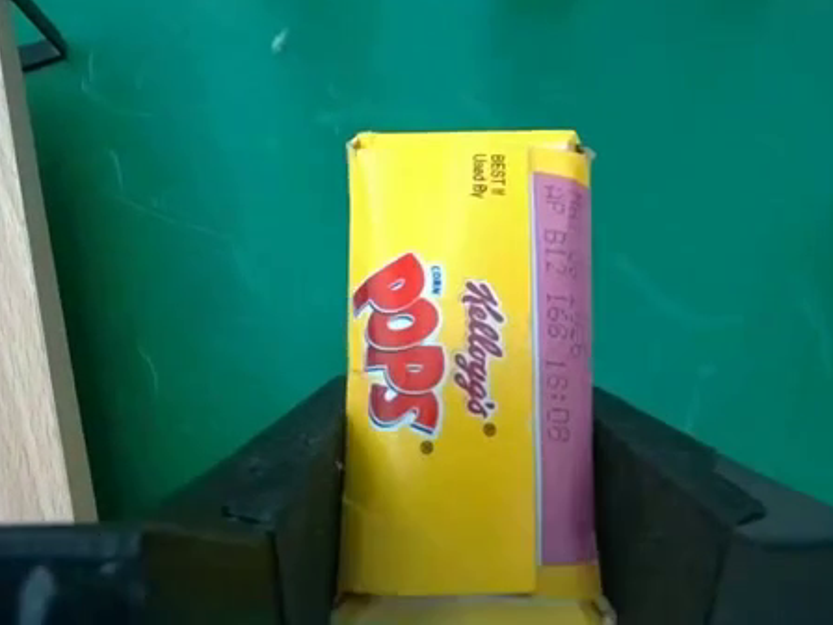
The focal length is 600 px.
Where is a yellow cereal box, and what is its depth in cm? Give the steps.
Position in the image: (469, 237)
Edge pixels: (350, 364), (590, 364)
Apparent size = 590 - 350 = 240 px
True size: about 3.4 cm
Depth = focal length * true size / apparent size = 600 * 3.4 / 240 = 8.5 cm
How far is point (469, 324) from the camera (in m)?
0.083
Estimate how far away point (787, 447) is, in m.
0.200
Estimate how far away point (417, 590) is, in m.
0.079
